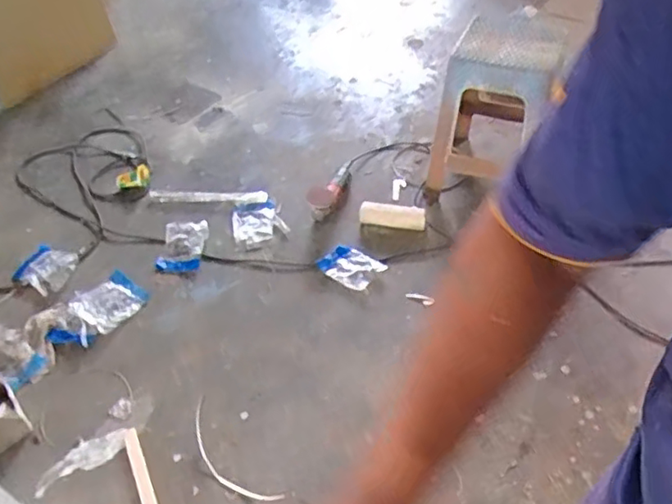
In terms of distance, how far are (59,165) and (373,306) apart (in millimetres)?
1126

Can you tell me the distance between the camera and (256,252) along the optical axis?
1.844m

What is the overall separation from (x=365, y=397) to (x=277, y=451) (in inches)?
9.70

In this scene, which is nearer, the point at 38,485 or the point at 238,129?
the point at 38,485

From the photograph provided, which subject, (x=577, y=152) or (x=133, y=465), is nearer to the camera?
(x=577, y=152)

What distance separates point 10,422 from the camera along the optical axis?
144.6 cm

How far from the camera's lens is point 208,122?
2240 mm

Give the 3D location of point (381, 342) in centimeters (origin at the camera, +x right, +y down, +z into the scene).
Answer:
(11.7, 23.4, 158.0)

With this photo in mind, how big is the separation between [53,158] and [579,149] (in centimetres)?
196.4

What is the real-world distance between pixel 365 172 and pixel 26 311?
3.602 feet

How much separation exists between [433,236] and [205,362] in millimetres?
730

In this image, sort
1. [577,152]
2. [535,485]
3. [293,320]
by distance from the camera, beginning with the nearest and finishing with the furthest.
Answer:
1. [577,152]
2. [535,485]
3. [293,320]

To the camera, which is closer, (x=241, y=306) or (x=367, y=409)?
(x=367, y=409)

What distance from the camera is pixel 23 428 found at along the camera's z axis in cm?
146.4

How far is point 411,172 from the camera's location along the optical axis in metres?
2.064

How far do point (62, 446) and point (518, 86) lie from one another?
4.769ft

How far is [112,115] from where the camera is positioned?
2364 mm

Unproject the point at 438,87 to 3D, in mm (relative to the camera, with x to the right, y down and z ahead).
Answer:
(396, -638, 2397)

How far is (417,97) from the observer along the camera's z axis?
8.010ft

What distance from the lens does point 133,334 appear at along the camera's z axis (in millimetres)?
1662

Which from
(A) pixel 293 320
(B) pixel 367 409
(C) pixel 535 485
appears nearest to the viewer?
(C) pixel 535 485

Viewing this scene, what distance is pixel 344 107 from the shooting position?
2327 mm

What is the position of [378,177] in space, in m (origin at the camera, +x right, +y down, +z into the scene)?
(0.139, -0.245, 2.034)
